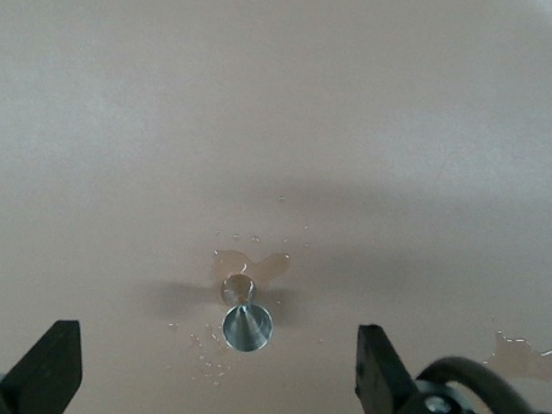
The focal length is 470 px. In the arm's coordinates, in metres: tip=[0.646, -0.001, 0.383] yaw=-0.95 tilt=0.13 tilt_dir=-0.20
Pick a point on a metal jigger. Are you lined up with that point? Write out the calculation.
Metal jigger: at (240, 291)
Going straight down, the gripper lands at: (210, 223)
Offset right in the picture ≈ 0.035 m
Offset up in the picture ≈ -0.084 m
Picture right, in the arm's axes = (cos(yaw), sin(yaw)) = (cos(-0.95), sin(-0.95)) = (0.582, -0.813)
Picture up, in the arm's axes = (-sin(yaw), cos(yaw)) = (0.813, 0.582)
Move = offset right × picture right + offset up × picture up = 0.035 × (0.582, -0.813) + (-0.084) × (0.813, 0.582) = (-0.048, -0.077) m
New position = tip + move = (0.646, -0.001) + (-0.048, -0.077) = (0.598, -0.078) m
Length of the move = √((-0.048)² + (-0.077)²) = 0.091 m
Lined up (within 0.02 m)? 0.091 ≥ 0.02, so no
